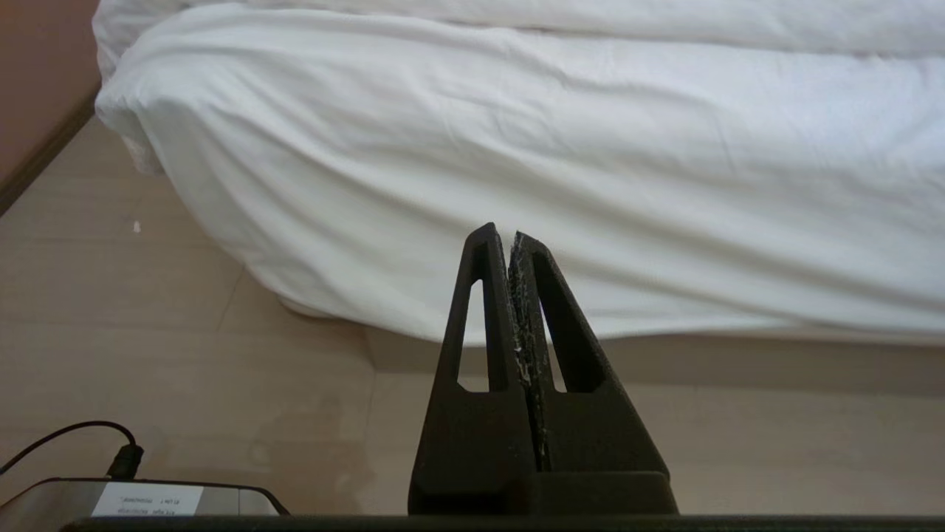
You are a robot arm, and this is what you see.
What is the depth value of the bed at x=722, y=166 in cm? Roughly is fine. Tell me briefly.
About 40 centimeters.
